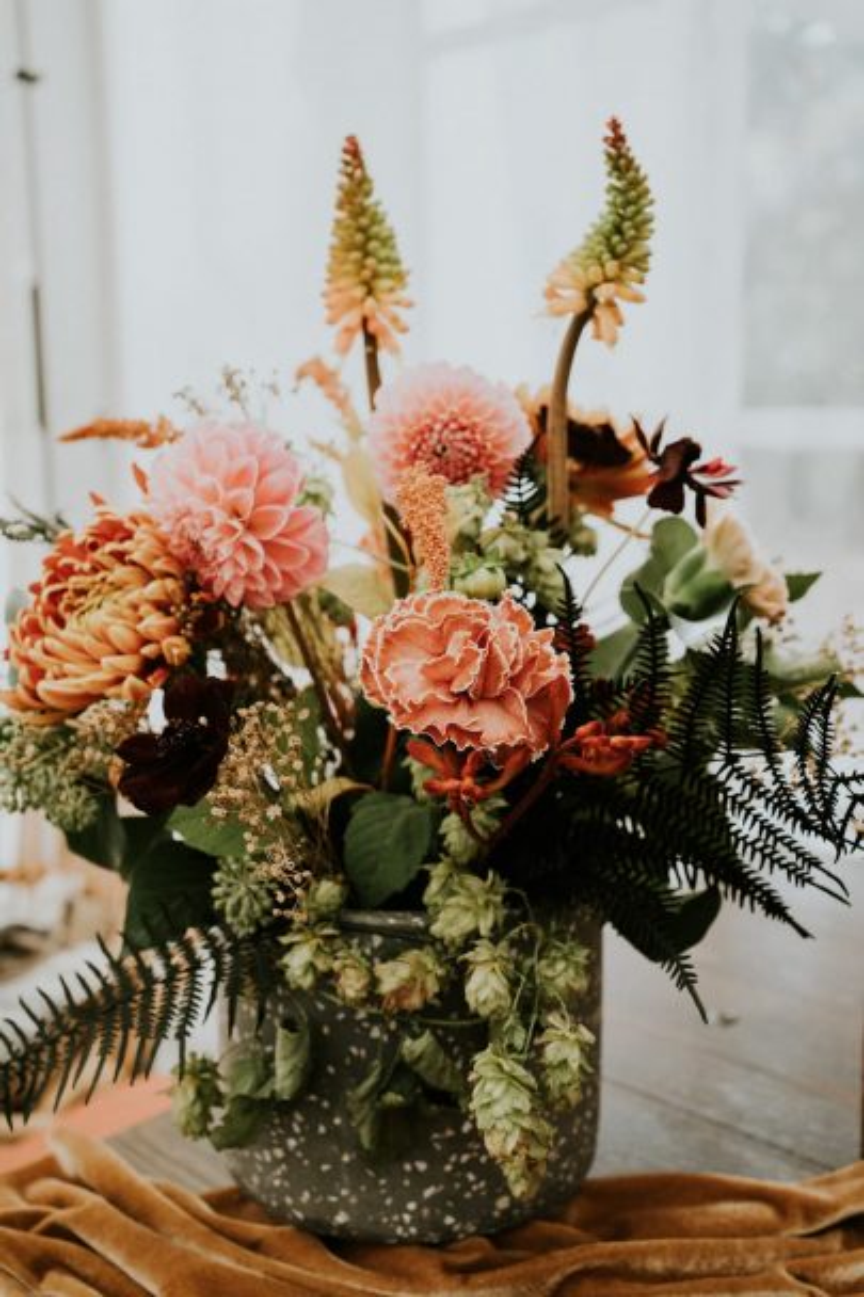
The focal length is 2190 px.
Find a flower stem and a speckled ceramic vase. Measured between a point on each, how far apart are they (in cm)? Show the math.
Flower stem: pixel (389, 510), depth ≈ 94.1 cm
Speckled ceramic vase: pixel (438, 1142), depth ≈ 89.7 cm
Gap across the image ≈ 26.2 cm
Depth gap = 94.1 - 89.7 = 4.4 cm
Distance = sqrt(gap across the image^2 + depth gap^2) = sqrt(26.2^2 + 4.4^2) = 26.6 cm
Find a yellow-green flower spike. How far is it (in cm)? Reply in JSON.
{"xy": [609, 248], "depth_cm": 89.0}
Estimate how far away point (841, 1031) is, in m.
1.182
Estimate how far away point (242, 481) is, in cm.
86.1
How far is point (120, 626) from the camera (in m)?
0.843
